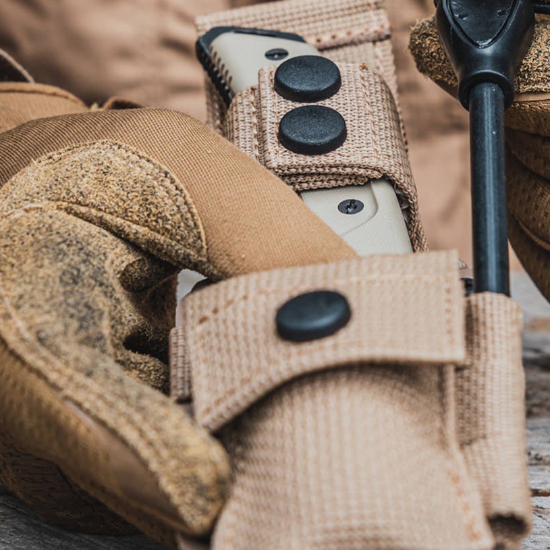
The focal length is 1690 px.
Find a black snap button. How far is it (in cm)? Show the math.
Location: (313, 315)
Opposite edges: (277, 326), (349, 306)
Apparent span = √((349 − 277)² + (326 − 306)²) = 75 px
True span ≈ 1.5 cm
Depth = focal length × true span / apparent span = 1690 × 1.5 / 75 = 33.8 cm
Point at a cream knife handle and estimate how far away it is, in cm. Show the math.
Location: (333, 206)
Opposite edges: (218, 26), (393, 252)
Apparent span = √((393 − 218)² + (252 − 26)²) = 286 px
True span ≈ 7.3 cm
Depth = focal length × true span / apparent span = 1690 × 7.3 / 286 = 43.1 cm
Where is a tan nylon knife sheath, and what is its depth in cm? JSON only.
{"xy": [359, 389], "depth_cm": 33.7}
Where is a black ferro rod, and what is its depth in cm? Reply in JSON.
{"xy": [488, 95], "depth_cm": 41.4}
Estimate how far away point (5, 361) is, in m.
0.352
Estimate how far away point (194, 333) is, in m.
0.355
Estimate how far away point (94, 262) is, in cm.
37.4
